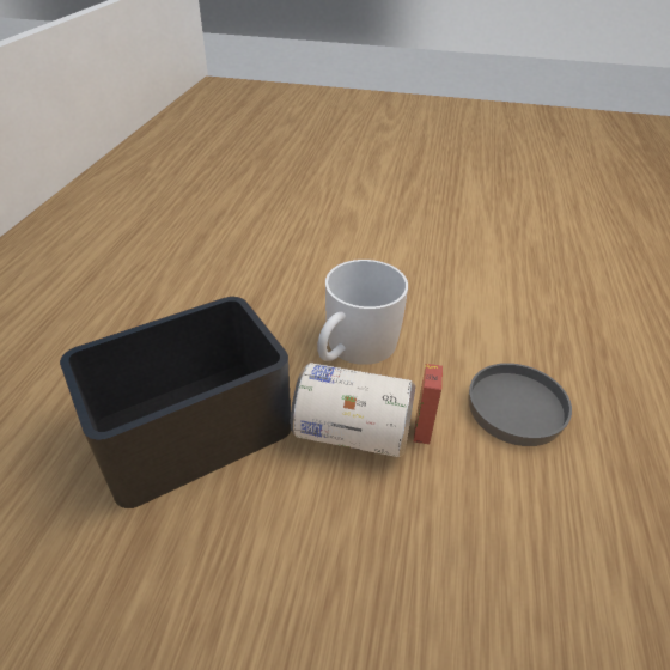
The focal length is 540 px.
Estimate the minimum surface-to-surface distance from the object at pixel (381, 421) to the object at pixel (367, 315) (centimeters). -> 2.6 centimeters
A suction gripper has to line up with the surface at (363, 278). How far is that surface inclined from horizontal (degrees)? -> 89°
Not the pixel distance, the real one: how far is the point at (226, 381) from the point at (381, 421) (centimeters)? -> 19.5 centimeters
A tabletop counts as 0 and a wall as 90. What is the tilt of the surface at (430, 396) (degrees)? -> 90°
